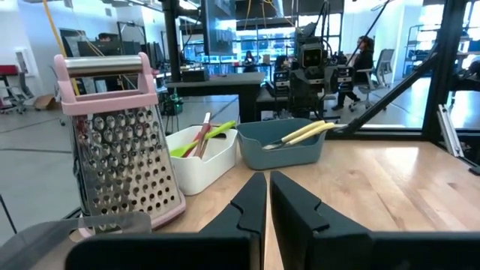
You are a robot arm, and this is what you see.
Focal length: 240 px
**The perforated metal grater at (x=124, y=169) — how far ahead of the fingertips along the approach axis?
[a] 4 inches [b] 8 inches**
b

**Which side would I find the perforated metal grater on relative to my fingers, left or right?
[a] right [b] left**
b

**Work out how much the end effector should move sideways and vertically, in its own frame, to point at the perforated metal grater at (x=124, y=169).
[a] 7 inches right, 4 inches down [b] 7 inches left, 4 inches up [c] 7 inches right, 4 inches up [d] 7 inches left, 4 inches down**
d

